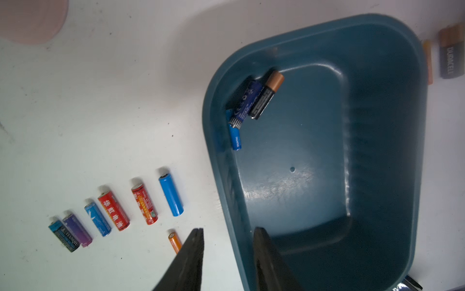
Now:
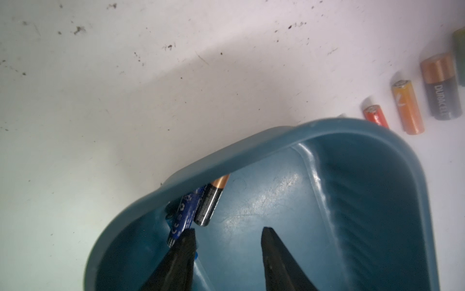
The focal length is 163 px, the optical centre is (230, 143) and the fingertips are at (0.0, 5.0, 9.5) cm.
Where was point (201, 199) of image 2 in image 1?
[258, 97]
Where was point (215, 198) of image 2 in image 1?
[268, 98]
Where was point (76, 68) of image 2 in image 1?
out of view
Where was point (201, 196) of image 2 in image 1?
[258, 94]
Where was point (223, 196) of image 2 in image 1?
[273, 98]
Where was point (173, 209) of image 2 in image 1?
[235, 102]
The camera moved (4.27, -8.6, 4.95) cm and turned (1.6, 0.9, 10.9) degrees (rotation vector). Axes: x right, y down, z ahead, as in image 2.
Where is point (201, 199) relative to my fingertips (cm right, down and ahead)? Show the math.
In image 1: (258, 97)
Lens distortion: small
Corrected for the turn = (258, 97) rotated by (-1.6, -0.9, -10.9) degrees = (247, 98)
Shift in y = 98 − 199 = -101 px
Pixels from centre = 98 − 143 = -45 px
Depth = (focal length × move down − pixels from centre × move ahead) / shift = (163 × (-8.6) − (-45) × 4.95) / (-101) = (-1401.8 − (-222.75)) / (-101) = -1179.05 / (-101) = 11.7 cm
Right of the camera ≈ -2.1 cm
Down from the camera ≈ 3.8 cm
Offset = (right, down, depth) − fingertips = (-2.1, 3.8, 11.7) − (0.0, 5.0, 9.5) = (-2.1, -1.2, 2.2) cm
Is that point where the fingertips would close? no
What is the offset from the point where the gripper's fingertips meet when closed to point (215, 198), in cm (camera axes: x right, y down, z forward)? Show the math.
In image 1: (268, 98)
Lens distortion: small
Corrected for the turn = (268, 98) rotated by (-1.6, -0.9, -10.9) degrees = (256, 97)
Shift in y = 97 − 198 = -101 px
Pixels from centre = 97 − 143 = -46 px
Depth = (focal length × move down − pixels from centre × move ahead) / shift = (163 × (-8.6) − (-46) × 4.95) / (-101) = (-1401.8 − (-227.7)) / (-101) = -1174.1 / (-101) = 11.6 cm
Right of the camera ≈ -1.1 cm
Down from the camera ≈ 3.7 cm
Offset = (right, down, depth) − fingertips = (-1.1, 3.7, 11.6) − (0.0, 5.0, 9.5) = (-1.1, -1.3, 2.1) cm
Is that point where the fingertips would close? no
